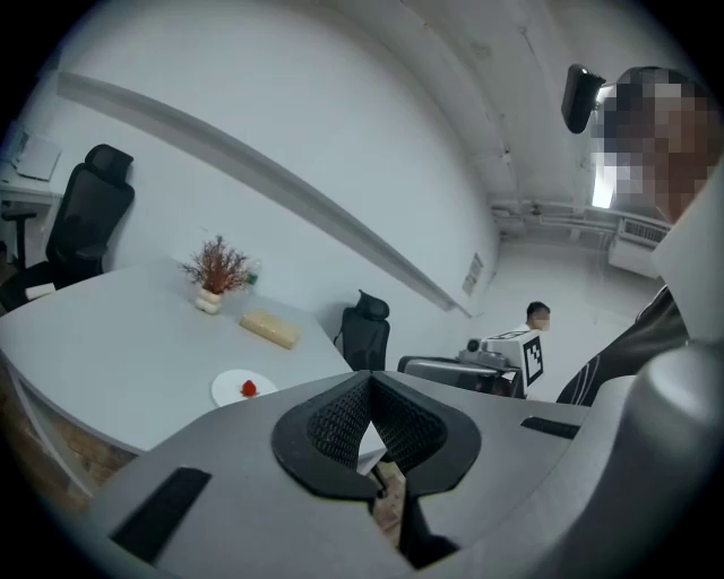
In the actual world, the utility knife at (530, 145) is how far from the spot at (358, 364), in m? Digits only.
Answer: Not found
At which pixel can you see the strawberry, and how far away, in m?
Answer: (249, 390), 0.29 meters
